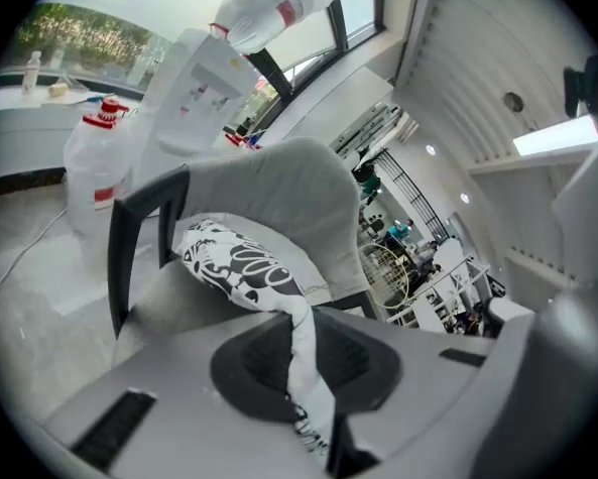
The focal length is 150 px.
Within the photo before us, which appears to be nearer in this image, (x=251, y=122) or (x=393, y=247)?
(x=251, y=122)

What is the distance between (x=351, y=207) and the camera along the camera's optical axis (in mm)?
411

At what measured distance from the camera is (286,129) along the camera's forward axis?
4.352 ft

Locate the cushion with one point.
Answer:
[234,267]

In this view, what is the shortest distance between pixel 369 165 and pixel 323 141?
1.769 metres

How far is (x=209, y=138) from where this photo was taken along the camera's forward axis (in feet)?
1.765

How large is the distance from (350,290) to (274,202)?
1.028 feet

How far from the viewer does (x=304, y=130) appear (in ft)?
4.197

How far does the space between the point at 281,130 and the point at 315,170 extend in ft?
4.544

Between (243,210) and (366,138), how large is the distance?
216.4cm

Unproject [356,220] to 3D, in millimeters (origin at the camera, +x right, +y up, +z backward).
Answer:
(168, 56, -423)

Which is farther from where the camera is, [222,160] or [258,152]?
[258,152]

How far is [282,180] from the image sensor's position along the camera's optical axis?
1.132 feet

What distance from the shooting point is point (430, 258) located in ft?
9.825

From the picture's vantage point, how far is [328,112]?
1.159 m

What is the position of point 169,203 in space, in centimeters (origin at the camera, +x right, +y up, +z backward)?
(-18.1, 4.9, -17.3)

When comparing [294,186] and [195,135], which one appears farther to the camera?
[195,135]

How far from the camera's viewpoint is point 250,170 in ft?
0.932
